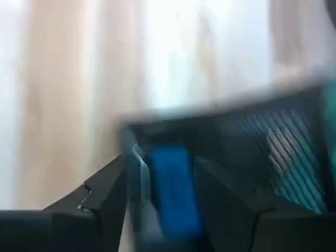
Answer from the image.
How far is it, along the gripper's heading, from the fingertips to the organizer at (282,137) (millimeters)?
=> about 55 millimeters
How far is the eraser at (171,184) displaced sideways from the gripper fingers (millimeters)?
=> 8 millimeters to the right
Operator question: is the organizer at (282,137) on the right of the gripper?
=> yes
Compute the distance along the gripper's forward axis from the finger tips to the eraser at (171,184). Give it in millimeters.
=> about 21 millimeters
